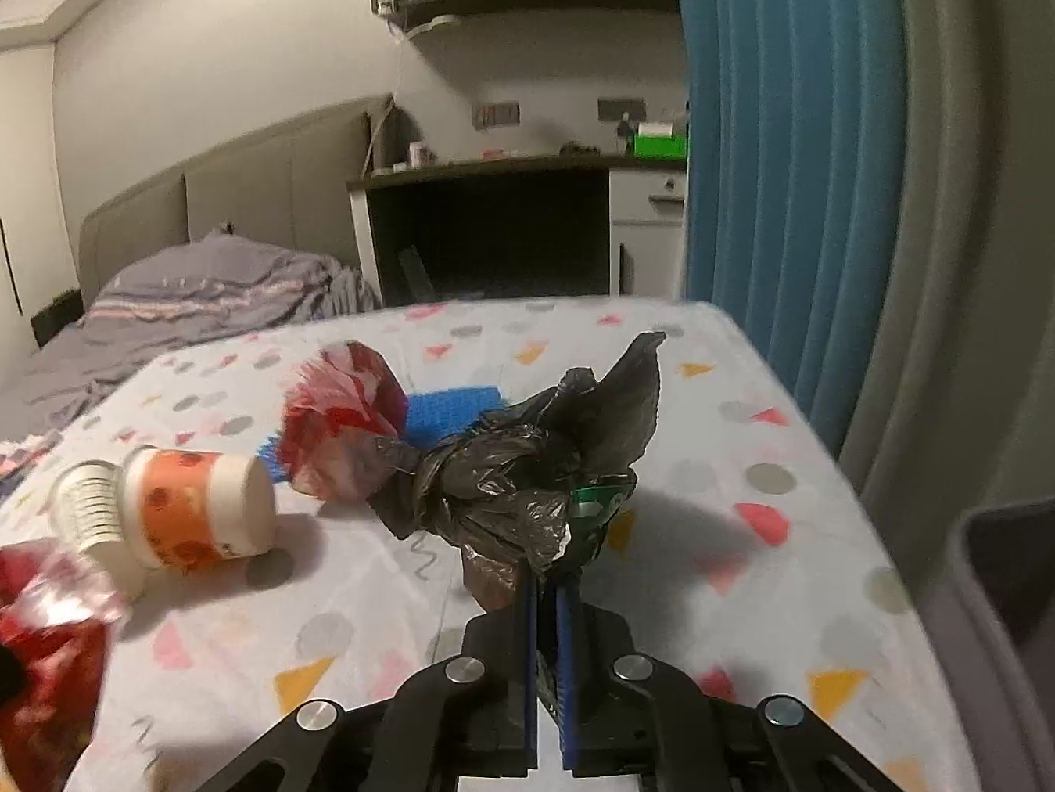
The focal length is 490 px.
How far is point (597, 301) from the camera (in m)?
0.532
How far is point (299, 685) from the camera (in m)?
0.173
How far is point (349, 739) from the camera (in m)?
0.067
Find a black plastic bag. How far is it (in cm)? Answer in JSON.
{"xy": [548, 495], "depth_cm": 13.1}
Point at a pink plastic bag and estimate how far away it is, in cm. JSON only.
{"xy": [349, 400], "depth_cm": 23.5}
